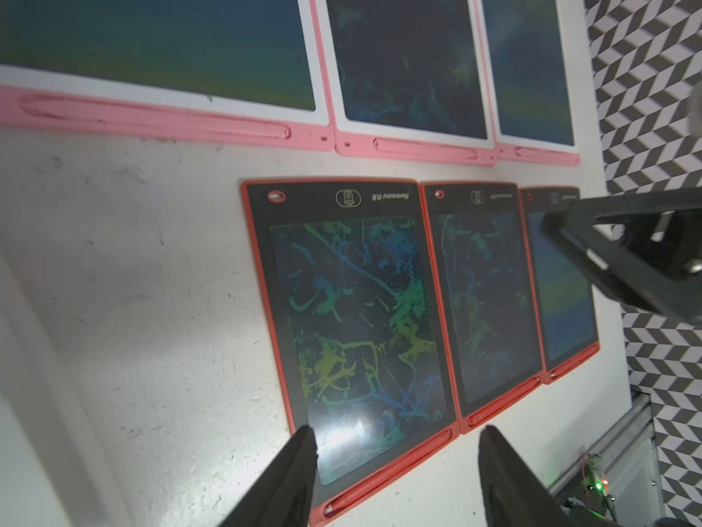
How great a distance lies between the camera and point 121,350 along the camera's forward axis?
6.56 inches

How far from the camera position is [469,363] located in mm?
281

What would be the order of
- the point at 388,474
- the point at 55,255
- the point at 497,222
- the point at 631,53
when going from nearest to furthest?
the point at 55,255
the point at 388,474
the point at 497,222
the point at 631,53

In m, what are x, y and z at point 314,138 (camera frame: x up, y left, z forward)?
(0.090, 0.027, 0.233)

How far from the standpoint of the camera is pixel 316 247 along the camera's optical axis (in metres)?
0.220

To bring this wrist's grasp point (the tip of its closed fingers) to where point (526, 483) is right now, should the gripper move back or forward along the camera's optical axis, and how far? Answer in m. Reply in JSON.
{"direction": "back", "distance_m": 0.030}

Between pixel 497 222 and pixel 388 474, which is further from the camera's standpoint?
pixel 497 222

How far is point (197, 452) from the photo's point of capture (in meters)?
0.176

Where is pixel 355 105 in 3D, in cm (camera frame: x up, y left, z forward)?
(12.4, -0.5, 25.2)

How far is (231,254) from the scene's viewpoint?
198mm

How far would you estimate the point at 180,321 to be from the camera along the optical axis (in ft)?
0.593

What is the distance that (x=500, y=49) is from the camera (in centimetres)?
35.8

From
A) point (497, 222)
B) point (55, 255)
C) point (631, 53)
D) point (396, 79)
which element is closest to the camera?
point (55, 255)

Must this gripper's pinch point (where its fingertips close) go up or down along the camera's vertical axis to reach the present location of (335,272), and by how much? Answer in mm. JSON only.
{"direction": "up", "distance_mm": 46}

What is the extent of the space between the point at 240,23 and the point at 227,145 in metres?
0.084

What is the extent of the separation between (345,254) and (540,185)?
0.316 metres

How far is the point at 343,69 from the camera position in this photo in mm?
251

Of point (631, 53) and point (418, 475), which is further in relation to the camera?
point (631, 53)

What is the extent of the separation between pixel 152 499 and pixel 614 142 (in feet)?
2.435

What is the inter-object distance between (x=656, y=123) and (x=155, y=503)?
2.477 feet

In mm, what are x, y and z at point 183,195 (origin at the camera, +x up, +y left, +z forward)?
(39, 102, 190)

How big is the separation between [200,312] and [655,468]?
2.601 feet

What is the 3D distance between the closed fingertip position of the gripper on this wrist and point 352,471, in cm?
15.3

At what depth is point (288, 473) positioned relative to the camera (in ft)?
0.228

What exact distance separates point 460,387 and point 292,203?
0.709ft

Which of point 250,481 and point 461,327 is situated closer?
point 250,481

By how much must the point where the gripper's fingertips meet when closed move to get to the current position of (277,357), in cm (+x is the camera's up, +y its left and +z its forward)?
(-0.6, 5.5, 10.5)
